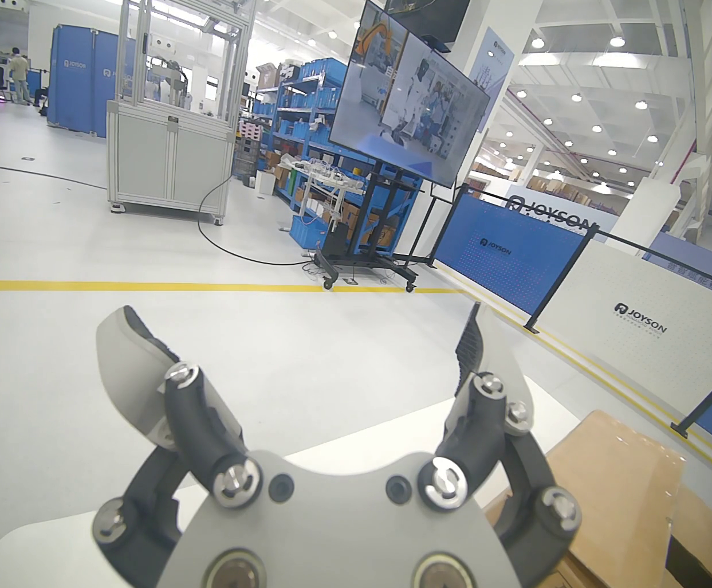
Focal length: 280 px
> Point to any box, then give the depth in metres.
x=617, y=464, 0.32 metres
